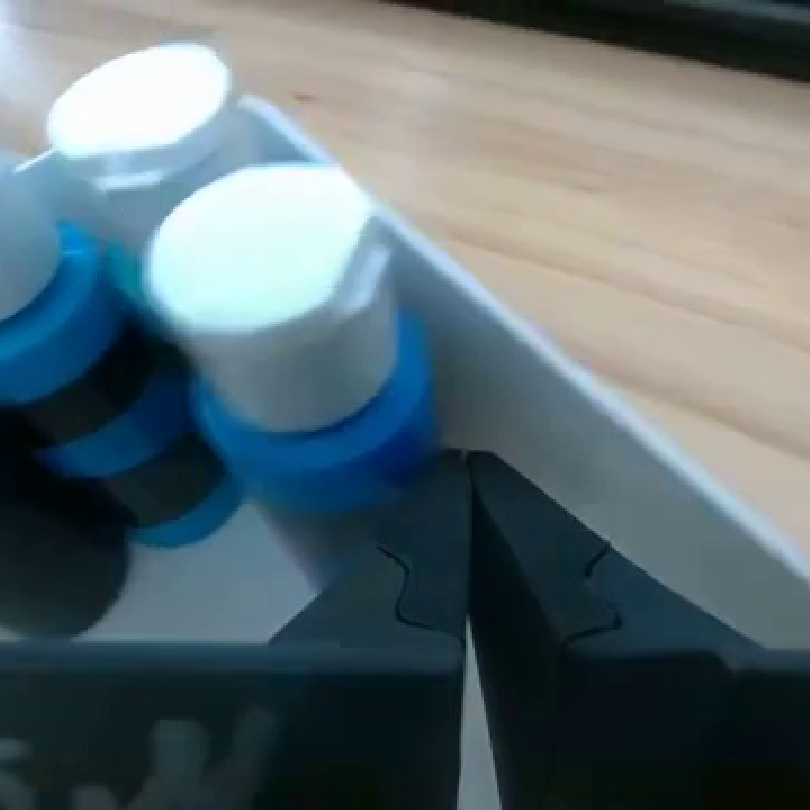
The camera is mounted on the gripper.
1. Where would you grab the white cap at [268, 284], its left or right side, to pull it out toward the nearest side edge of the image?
left
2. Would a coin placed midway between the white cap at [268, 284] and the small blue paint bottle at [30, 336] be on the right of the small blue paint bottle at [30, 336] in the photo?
yes
